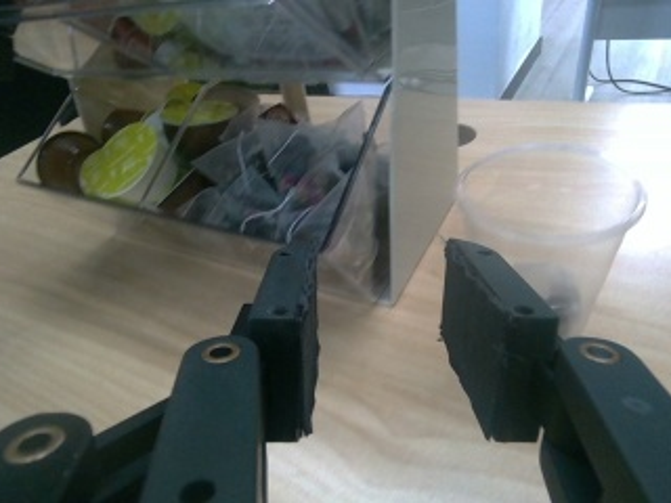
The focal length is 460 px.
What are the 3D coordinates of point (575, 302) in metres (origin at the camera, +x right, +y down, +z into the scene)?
(0.102, 0.022, 0.192)

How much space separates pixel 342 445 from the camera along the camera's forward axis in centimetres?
21.1

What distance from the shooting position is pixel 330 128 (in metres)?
0.294

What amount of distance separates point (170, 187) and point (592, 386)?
0.902ft

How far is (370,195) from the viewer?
0.238m

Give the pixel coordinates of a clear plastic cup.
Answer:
(554, 216)

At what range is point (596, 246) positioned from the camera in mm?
164

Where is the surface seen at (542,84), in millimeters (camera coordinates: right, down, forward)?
(892, -721, 1944)

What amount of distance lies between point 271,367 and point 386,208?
186mm

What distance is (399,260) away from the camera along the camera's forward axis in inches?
10.45

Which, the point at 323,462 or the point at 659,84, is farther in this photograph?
the point at 659,84

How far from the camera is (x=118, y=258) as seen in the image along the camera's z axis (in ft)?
1.189

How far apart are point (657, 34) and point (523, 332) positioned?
1915mm

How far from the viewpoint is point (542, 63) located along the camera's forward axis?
6.924 ft

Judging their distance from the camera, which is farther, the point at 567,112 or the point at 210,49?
the point at 567,112

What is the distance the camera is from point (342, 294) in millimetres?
286

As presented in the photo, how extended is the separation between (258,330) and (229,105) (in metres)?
0.272

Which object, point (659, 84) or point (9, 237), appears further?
point (659, 84)
